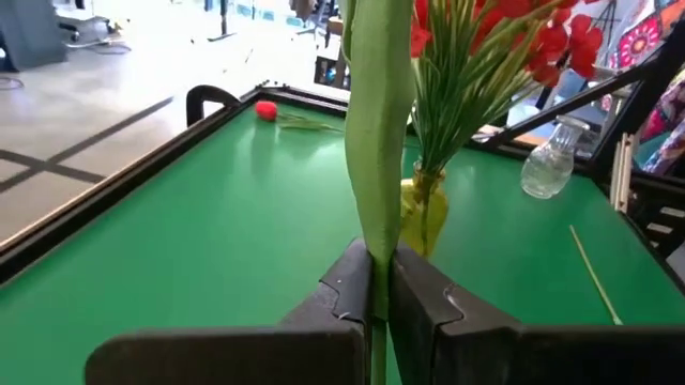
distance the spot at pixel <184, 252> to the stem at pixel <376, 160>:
33.9 cm
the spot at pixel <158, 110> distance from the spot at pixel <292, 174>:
238.5 cm
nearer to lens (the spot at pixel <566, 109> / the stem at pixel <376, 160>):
The stem at pixel <376, 160>
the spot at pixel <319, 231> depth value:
43.6 cm
